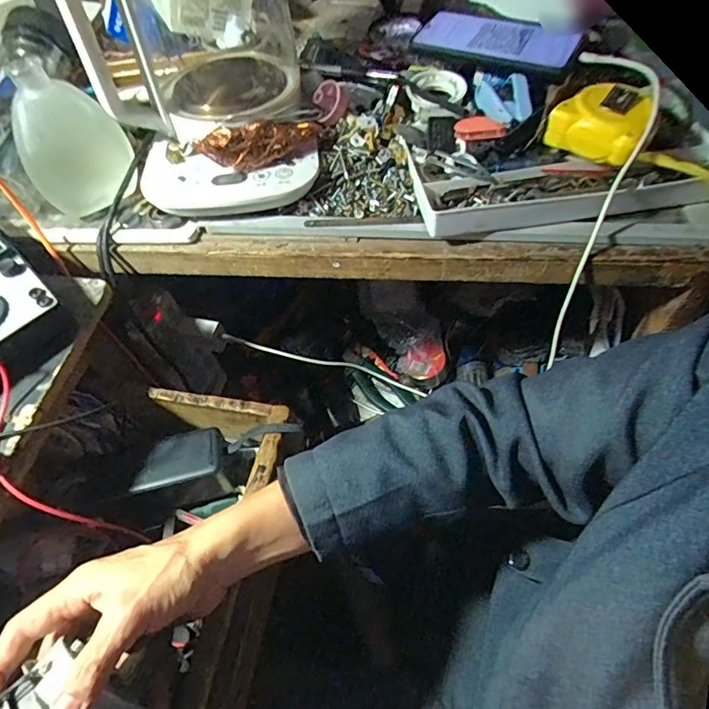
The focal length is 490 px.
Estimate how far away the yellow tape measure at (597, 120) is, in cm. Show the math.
Edge pixels: (545, 124), (646, 124)
True size ≈ 8.8 cm
Size in pixels = 646 - 545 = 101 px
Depth = focal length · true size / size in pixels = 490 · 8.8 / 101 = 42.7 cm
